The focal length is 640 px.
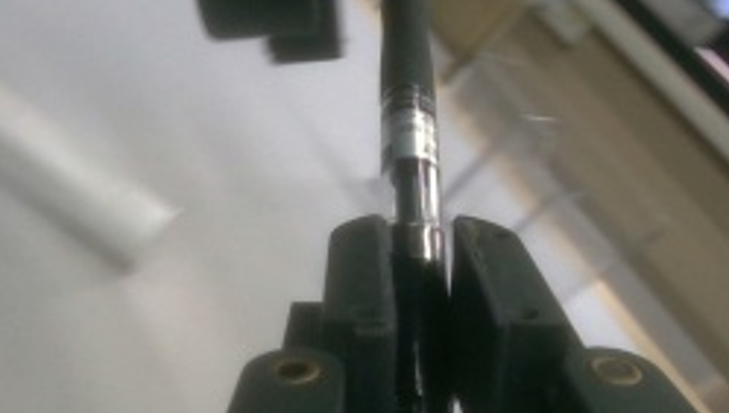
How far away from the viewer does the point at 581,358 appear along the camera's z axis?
7.2 cm

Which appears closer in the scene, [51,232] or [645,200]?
[51,232]

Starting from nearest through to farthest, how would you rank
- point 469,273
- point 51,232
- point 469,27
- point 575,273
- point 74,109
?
point 469,273, point 51,232, point 74,109, point 575,273, point 469,27

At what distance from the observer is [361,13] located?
0.593 m

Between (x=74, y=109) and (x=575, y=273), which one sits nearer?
(x=74, y=109)

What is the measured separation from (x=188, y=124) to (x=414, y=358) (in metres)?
0.254

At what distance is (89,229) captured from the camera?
0.731 feet

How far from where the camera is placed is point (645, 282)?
175.2 cm

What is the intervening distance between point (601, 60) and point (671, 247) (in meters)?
0.534

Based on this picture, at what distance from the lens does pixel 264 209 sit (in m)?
0.306

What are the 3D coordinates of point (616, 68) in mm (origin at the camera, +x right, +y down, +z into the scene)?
(663, -361, 1686)

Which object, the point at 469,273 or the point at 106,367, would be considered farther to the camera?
the point at 106,367

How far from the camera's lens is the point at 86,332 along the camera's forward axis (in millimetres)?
205

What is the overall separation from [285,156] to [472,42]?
67.21 inches

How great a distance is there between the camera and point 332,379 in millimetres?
69

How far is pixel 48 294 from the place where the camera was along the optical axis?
206mm

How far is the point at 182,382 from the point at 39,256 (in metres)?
0.065

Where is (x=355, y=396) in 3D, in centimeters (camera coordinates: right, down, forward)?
(-0.1, 2.3, 7.5)

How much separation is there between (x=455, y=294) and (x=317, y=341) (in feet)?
0.072

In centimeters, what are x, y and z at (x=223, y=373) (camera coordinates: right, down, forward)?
(-5.1, 6.0, 22.7)

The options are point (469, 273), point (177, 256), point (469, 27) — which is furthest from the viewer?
point (469, 27)

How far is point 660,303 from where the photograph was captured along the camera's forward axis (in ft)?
5.684

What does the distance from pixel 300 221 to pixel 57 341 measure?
0.142 meters
